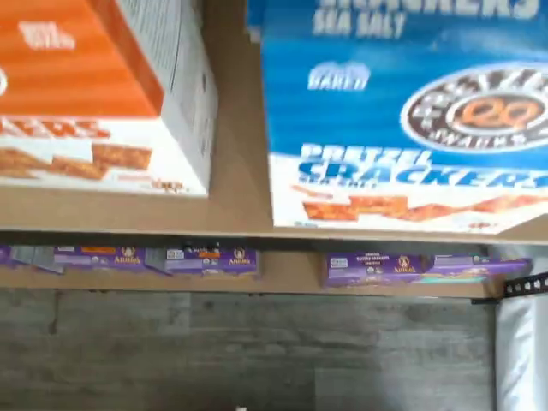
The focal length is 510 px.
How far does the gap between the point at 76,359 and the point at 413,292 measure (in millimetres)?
665

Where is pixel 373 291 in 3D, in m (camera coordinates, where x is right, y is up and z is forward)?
(0.171, -0.141, 0.952)

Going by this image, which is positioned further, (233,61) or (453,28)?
(233,61)

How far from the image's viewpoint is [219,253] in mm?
773

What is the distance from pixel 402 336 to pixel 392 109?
2.990 feet

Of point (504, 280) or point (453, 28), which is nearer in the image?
point (453, 28)

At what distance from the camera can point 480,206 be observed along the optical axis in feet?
0.837

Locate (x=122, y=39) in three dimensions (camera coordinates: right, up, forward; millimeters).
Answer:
(-48, 53, 158)

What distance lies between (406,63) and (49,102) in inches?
5.17

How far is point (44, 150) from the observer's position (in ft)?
0.810

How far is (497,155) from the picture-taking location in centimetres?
19.0

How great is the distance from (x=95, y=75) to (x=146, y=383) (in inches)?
36.86

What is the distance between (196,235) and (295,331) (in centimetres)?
70.6

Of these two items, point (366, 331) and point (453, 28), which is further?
point (366, 331)

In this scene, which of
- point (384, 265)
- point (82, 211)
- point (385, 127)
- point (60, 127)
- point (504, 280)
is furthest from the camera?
point (504, 280)

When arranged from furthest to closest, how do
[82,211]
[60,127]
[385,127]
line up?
[82,211]
[60,127]
[385,127]

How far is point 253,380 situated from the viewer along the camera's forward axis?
1.001 m

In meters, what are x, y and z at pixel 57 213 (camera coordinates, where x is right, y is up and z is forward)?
(-0.144, 0.001, 0.334)

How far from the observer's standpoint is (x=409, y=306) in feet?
3.329

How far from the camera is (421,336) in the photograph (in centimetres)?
100.4

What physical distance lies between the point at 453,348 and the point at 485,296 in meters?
0.120

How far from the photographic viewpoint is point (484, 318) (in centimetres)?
100.5

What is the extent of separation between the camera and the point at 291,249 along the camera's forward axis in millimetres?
381
